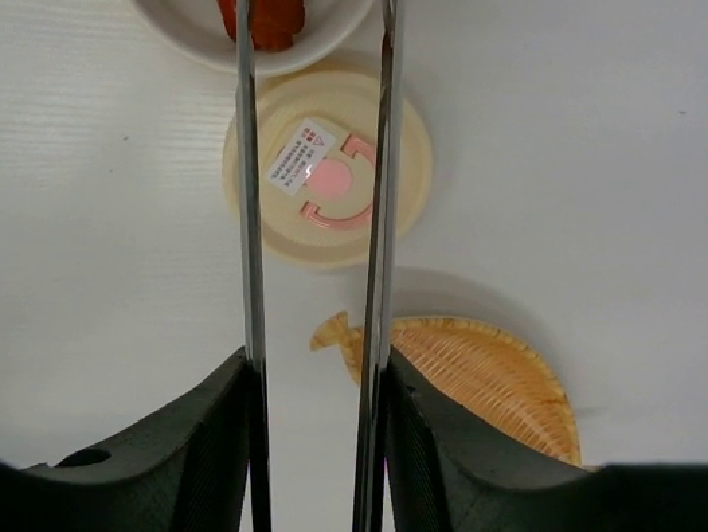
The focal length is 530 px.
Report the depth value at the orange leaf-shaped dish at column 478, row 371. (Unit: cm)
40.2 cm or so.

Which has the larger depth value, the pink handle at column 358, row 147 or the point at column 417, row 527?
Probably the pink handle at column 358, row 147.

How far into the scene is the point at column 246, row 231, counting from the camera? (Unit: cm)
The depth is 30.1 cm.

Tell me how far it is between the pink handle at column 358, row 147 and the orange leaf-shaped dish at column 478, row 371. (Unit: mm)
Just about 209 mm.

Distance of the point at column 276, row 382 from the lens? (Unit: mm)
386 mm, roughly.

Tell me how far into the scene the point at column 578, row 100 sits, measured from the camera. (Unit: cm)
Approximately 30.7 cm.

